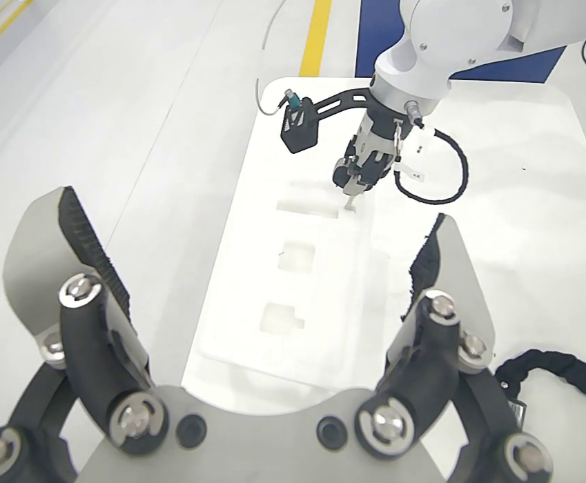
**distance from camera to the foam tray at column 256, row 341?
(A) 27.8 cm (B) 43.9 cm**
(B)

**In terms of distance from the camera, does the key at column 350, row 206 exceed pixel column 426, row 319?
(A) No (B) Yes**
(B)

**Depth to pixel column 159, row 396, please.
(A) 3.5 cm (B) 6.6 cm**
(B)

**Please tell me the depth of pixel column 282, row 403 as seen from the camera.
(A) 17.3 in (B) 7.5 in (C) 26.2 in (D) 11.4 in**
(A)

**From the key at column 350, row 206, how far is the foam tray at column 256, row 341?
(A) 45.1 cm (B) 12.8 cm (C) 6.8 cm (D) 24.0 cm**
(D)

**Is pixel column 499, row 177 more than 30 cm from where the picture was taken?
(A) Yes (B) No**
(A)

